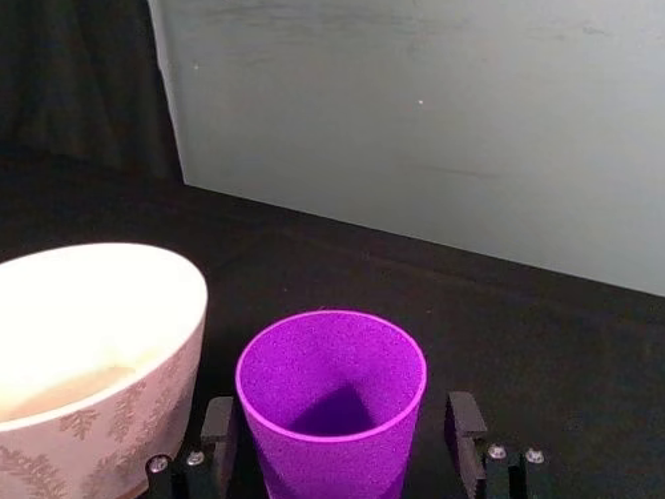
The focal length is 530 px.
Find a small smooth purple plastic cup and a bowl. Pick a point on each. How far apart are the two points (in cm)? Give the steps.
Small smooth purple plastic cup: pixel (330, 383), depth ≈ 21.2 cm
Bowl: pixel (35, 381), depth ≈ 27.3 cm
Difference across the image ≈ 15.3 cm
Depth difference = 27.3 - 21.2 = 6.1 cm
Total distance = sqrt(difference across the image^2 + depth difference^2) = sqrt(15.3^2 + 6.1^2) = 16.5 cm
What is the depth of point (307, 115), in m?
0.795
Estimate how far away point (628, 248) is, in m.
0.616
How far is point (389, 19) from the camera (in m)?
0.670
